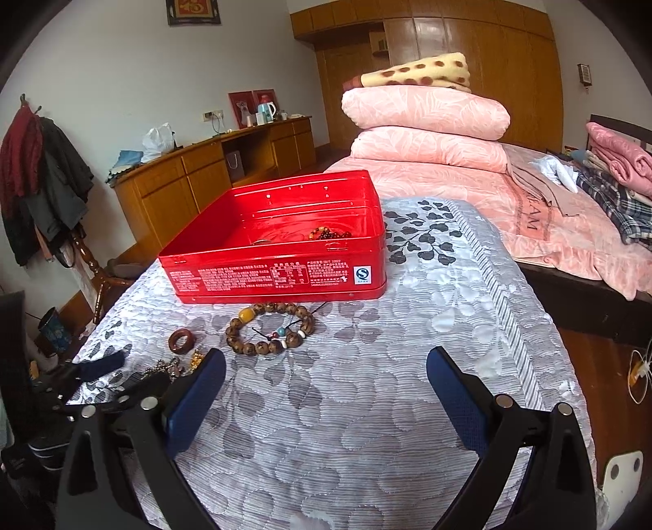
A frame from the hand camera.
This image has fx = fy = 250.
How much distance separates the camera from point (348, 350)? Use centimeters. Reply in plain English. In camera coordinates, point (348, 350) has a depth of 19.3 centimetres.
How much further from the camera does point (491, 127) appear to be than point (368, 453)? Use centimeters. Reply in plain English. The depth of point (491, 127) exceeds that of point (368, 453) by 49.2 centimetres.
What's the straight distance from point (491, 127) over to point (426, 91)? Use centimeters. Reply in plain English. From point (491, 127) to point (426, 91) it is 26.4 centimetres.
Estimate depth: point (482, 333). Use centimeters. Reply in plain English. Seen from the camera, point (482, 333) lies at a depth of 18.1 centimetres.
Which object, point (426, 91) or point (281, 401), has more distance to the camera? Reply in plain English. When point (426, 91) and point (281, 401) are compared by camera distance, the farther is point (426, 91).
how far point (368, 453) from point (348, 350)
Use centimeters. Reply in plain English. The Euclidean distance from point (368, 453) to point (348, 350) measures 8.5 centimetres.
